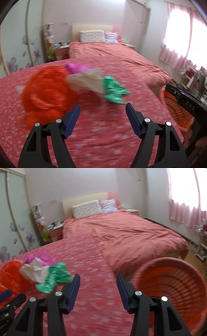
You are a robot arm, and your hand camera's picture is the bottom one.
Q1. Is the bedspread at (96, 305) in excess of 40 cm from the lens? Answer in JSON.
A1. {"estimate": false}

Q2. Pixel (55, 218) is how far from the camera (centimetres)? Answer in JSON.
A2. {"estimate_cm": 206}

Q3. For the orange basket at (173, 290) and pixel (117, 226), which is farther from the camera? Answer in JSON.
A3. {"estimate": "pixel (117, 226)"}

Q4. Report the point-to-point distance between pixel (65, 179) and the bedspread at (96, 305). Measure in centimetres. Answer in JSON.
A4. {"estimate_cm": 259}

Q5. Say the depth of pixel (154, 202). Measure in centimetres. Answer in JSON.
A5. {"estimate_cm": 224}

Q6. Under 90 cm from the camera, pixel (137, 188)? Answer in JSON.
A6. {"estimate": false}

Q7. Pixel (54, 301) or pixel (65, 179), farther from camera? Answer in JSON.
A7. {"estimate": "pixel (65, 179)"}

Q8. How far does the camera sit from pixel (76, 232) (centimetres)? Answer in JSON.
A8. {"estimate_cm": 129}

